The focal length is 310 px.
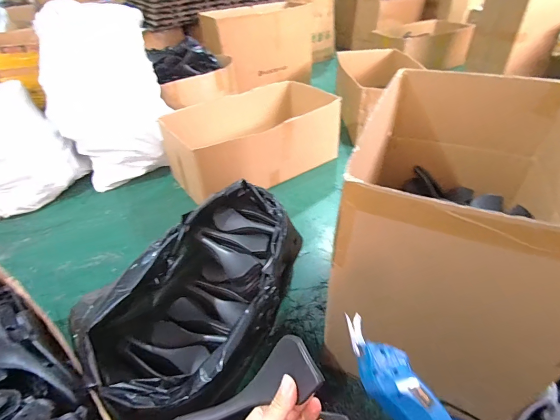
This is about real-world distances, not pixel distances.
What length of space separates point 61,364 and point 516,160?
3.959 ft

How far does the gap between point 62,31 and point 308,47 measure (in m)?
1.502

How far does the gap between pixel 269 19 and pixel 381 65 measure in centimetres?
74.1

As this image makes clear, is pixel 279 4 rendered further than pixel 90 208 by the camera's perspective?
Yes

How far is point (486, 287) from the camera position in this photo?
1.805ft

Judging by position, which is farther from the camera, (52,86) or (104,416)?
(52,86)

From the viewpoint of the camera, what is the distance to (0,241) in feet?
4.080

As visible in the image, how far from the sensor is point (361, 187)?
18.12 inches

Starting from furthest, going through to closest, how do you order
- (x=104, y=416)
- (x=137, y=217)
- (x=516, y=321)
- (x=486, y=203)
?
(x=137, y=217) > (x=486, y=203) > (x=516, y=321) > (x=104, y=416)

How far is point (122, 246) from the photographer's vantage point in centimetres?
121.3

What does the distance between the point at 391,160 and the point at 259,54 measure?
141.5 centimetres

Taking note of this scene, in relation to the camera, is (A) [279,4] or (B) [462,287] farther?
(A) [279,4]

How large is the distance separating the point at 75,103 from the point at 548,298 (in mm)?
1765

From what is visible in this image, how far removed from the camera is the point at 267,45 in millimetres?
2021

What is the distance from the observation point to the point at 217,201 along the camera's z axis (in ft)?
2.810

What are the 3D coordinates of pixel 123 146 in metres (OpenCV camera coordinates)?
(-0.776, -0.317, 1.553)

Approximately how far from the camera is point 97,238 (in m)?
1.262

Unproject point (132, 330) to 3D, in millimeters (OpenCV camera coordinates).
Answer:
(-333, 273, 704)

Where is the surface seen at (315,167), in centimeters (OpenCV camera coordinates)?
(17.2, -20.5, 152.4)

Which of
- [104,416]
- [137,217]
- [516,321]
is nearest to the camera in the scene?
[104,416]

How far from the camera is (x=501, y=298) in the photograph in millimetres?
548

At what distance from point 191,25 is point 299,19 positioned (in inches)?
28.21

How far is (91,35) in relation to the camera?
4.537 feet
